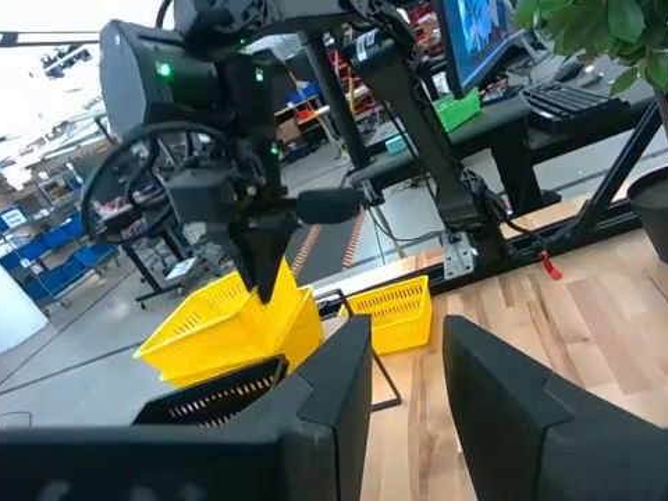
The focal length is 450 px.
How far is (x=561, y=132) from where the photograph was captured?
933mm

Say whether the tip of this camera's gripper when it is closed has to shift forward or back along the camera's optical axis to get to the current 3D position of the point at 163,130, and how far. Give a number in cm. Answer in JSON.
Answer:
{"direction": "forward", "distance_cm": 22.0}

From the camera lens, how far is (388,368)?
67.5cm

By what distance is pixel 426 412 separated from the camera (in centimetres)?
56.5

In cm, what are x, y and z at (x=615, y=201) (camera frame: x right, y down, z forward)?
(46.5, -8.2, 70.7)

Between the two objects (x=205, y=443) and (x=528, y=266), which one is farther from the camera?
(x=528, y=266)

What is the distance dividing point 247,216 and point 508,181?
2.691 ft

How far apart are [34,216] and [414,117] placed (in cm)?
525.8

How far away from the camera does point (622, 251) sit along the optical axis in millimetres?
650

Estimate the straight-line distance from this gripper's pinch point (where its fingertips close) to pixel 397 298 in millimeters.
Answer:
679

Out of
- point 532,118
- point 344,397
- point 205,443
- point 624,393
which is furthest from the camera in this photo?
point 532,118

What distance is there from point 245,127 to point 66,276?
17.653 ft

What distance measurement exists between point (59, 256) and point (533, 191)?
16.791 ft

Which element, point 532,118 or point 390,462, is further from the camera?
point 532,118

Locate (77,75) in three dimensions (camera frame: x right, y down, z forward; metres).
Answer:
(-2.643, -1.806, 4.845)

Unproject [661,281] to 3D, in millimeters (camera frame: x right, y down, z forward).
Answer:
(431, 41, 558)

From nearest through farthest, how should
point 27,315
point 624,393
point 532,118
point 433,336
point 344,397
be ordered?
point 344,397
point 624,393
point 433,336
point 532,118
point 27,315

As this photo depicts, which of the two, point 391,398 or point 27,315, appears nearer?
point 391,398

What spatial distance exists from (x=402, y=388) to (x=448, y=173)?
314mm

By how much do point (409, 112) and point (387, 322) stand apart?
0.368 meters

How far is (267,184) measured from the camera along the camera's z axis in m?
0.384

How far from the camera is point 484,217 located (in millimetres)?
694

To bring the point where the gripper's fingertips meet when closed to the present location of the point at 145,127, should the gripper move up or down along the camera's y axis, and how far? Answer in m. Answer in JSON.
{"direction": "up", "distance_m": 0.107}

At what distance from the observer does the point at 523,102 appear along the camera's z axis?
1003mm

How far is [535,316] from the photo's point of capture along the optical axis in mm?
615

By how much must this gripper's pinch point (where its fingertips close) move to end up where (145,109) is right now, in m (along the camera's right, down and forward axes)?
(-0.148, -0.118, 0.214)

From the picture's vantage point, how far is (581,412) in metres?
0.058
